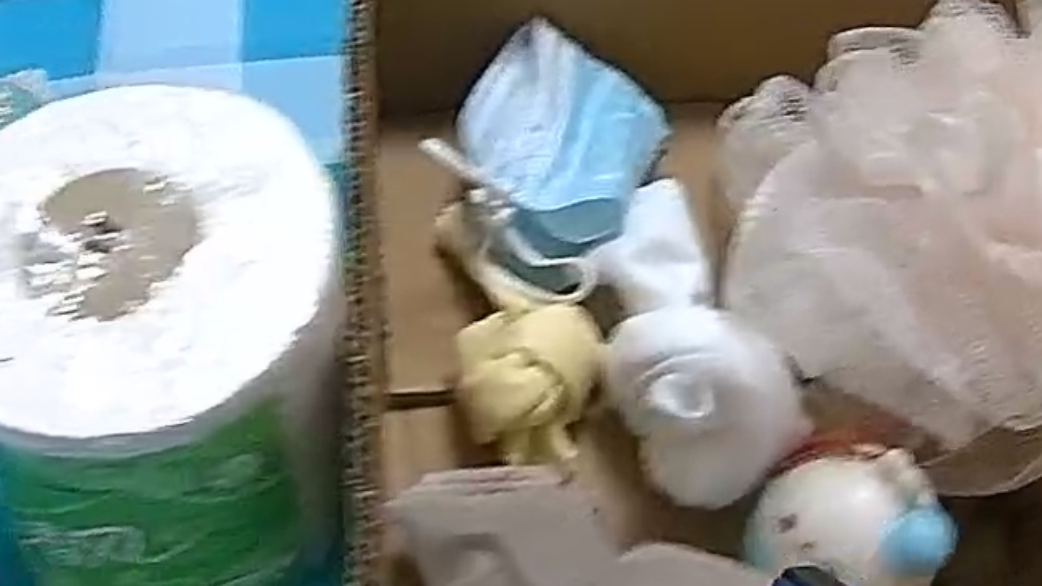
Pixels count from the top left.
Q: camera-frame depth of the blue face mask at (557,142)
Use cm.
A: 33.5
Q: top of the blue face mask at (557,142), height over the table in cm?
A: 5.8
